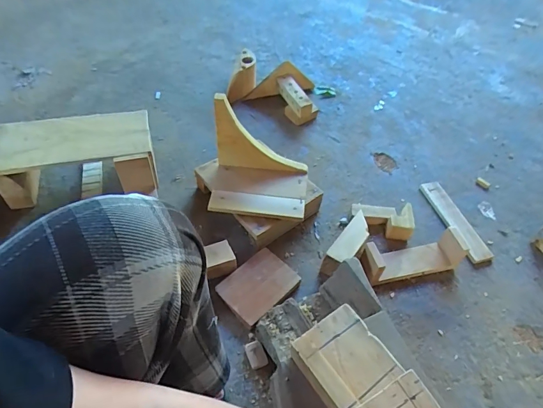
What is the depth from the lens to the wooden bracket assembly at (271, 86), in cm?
114.0
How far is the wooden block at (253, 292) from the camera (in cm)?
76.1
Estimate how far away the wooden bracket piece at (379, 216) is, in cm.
87.9
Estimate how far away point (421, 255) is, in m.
0.766
